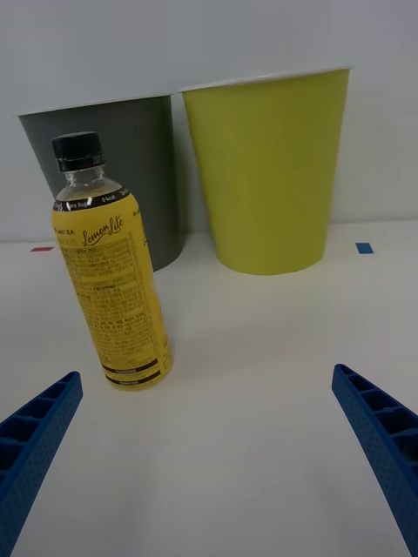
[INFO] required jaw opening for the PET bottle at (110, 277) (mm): 60
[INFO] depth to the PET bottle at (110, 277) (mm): 243
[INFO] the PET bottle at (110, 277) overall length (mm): 201
